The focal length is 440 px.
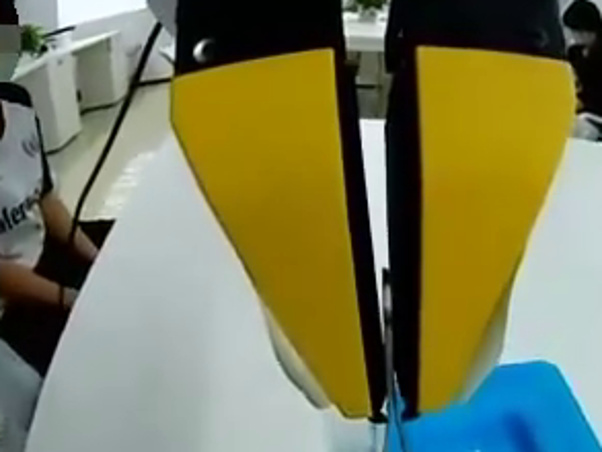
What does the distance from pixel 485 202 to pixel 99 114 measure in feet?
14.25

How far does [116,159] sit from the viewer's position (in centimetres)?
270.6

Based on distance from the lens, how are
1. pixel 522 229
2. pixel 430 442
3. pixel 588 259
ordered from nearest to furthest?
pixel 522 229
pixel 430 442
pixel 588 259

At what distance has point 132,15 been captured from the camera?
3.81 meters

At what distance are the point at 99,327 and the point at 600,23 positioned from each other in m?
2.37

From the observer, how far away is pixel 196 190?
0.55m

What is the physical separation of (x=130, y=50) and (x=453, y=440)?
15.202 ft

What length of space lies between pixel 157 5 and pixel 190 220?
17.13 inches

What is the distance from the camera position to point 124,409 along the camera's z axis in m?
0.27

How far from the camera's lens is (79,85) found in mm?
3671

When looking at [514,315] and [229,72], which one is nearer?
[229,72]

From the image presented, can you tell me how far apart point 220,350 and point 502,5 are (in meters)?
0.31

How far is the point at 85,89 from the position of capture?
3709 mm

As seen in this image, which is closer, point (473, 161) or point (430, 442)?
point (473, 161)

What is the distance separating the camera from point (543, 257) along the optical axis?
40.9cm

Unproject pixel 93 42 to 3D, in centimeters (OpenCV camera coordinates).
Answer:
(-190.4, -166.9, 331.5)

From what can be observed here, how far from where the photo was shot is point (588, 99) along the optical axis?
1.84m

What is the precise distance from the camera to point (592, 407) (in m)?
0.25

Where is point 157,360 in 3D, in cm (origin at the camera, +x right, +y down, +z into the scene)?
(-11.4, 9.7, 31.2)

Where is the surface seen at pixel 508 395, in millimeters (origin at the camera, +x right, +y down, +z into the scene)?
(130, 106, 238)

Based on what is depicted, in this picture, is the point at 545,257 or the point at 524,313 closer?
the point at 524,313

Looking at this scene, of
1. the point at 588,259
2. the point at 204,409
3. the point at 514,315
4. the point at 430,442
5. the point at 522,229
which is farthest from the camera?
the point at 588,259

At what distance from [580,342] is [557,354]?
0.03 meters
